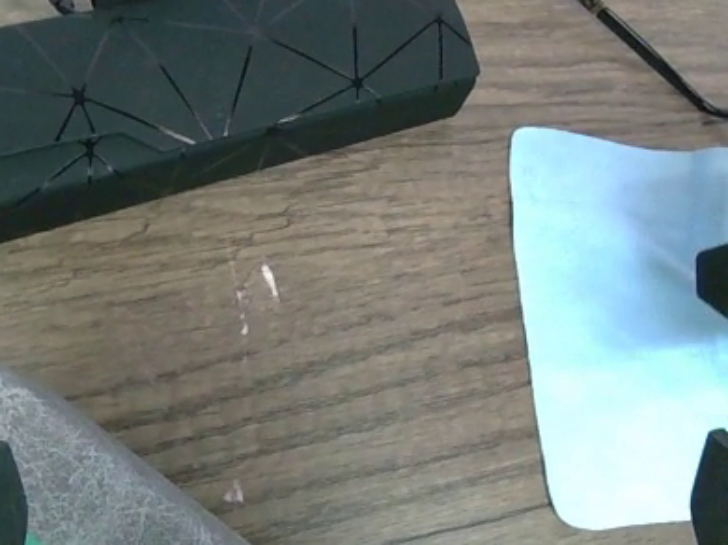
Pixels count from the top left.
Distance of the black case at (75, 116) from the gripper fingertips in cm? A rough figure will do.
approx 14 cm
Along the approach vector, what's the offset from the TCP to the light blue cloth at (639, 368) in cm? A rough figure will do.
Estimated 13 cm.
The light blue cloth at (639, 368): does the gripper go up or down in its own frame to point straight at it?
You'd move down.
